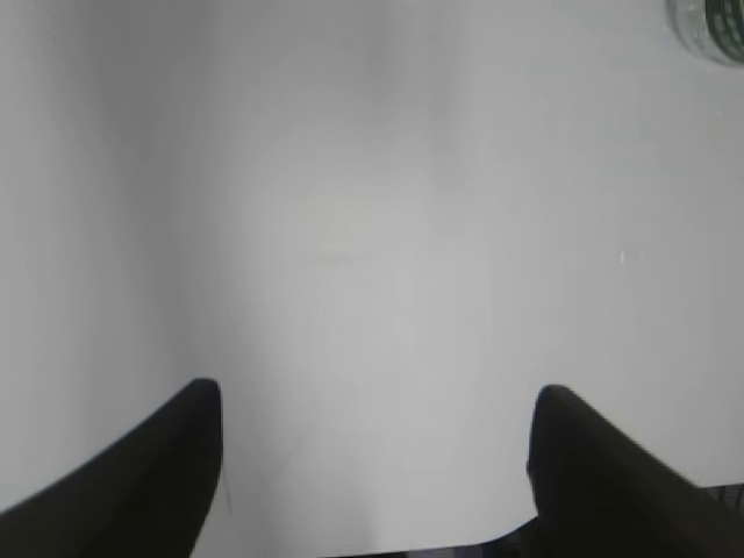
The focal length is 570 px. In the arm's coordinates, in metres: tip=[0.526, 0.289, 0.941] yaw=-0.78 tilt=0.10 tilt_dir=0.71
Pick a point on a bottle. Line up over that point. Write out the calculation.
Bottle: at (709, 26)
Where the gripper would land: (376, 244)
Offset right in the image ~ 0.135 m
Offset up in the image ~ 0.097 m
Image right, in the arm's axes = (cos(yaw), sin(yaw)) = (cos(-0.78), sin(-0.78)) = (0.711, -0.703)
Image up, in the arm's axes = (-sin(yaw), cos(yaw)) = (0.703, 0.711)
Move = offset right * image right + offset up * image up = 0.135 * (0.711, -0.703) + 0.097 * (0.703, 0.711) = (0.164, -0.026) m
New position = tip + move = (0.526, 0.289) + (0.164, -0.026) = (0.690, 0.263) m
Distance to move = sqrt(0.164**2 + (-0.026)**2) = 0.166 m
Already lined up (within 0.02 m)? 0.166 >= 0.02, so no
